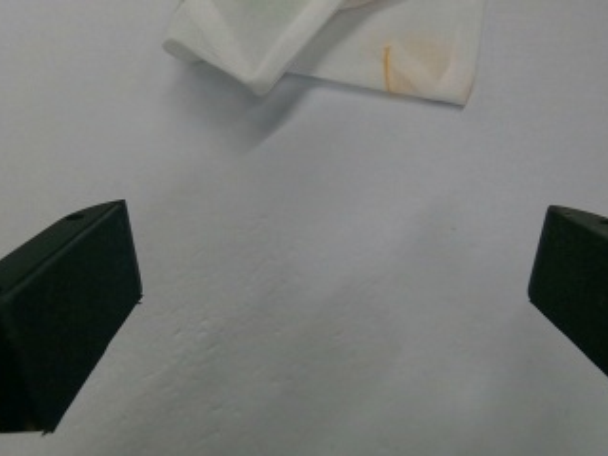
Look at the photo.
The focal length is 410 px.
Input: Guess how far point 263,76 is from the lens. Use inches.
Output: ~5.9 in
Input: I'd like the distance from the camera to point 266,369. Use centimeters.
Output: ~12.8 cm
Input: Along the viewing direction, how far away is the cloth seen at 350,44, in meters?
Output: ~0.185 m
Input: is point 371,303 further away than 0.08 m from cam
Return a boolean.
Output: True
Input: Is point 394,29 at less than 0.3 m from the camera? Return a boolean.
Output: True
